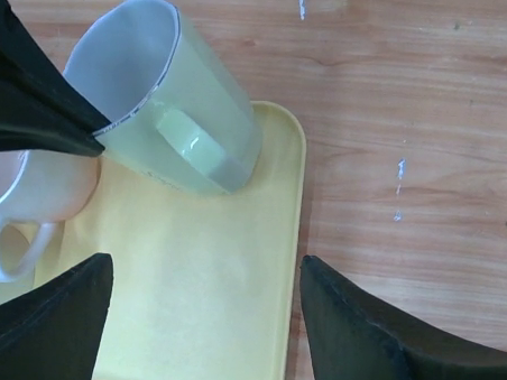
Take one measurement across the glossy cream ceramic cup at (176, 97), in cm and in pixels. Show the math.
Actual size ≈ 7.8 cm
Endpoints: (106, 152), (222, 63)
Apparent size = √((222 - 106)² + (152 - 63)²) = 146 px
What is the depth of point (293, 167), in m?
0.30
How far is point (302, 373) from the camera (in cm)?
28.8
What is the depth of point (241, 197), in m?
0.31
